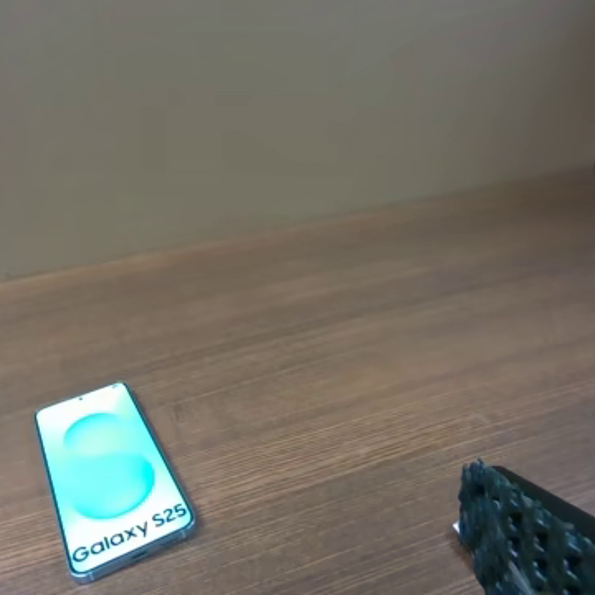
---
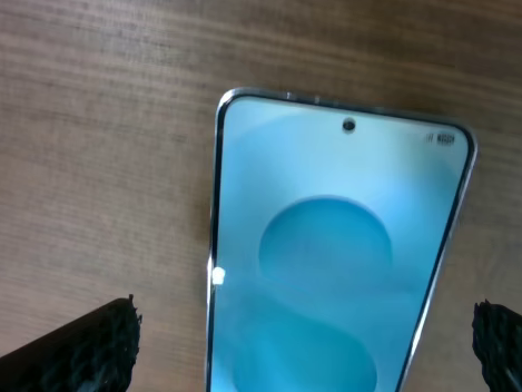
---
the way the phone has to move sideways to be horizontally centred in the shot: left.
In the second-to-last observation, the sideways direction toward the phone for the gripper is left.
